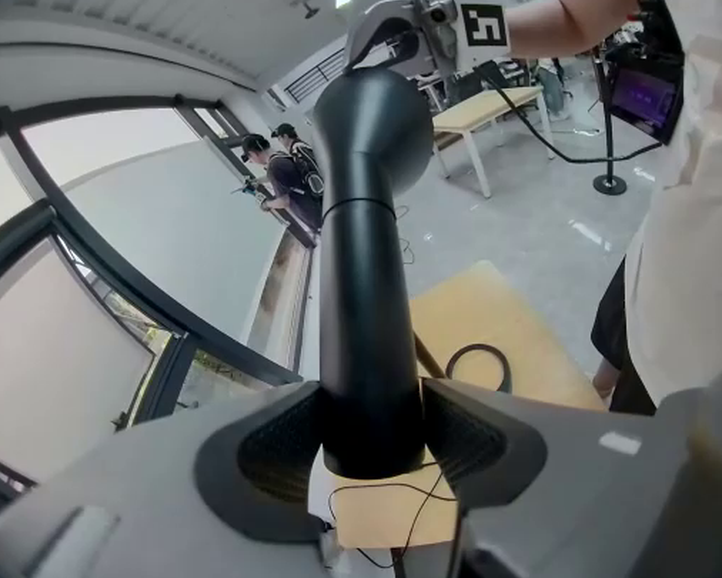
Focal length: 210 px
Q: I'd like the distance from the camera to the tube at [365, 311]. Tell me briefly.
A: I'd estimate 10 centimetres.
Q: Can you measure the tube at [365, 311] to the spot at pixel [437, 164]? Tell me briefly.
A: About 369 centimetres.
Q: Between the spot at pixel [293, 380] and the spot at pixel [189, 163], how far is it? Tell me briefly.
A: Just about 182 centimetres.
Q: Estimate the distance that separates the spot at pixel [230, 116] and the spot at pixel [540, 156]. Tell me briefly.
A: They're about 394 centimetres apart.
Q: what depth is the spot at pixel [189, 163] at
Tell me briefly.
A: Close to 130 centimetres.
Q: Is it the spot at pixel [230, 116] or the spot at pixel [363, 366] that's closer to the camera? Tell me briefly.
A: the spot at pixel [363, 366]
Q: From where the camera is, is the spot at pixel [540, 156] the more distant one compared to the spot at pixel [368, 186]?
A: Yep.
